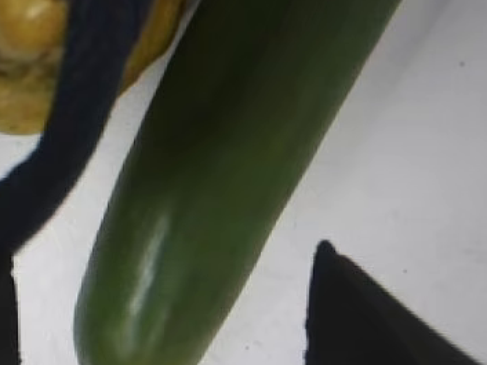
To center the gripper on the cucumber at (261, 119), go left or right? Confirmed: right.
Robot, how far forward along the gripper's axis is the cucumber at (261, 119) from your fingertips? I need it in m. Close to 0.046 m.
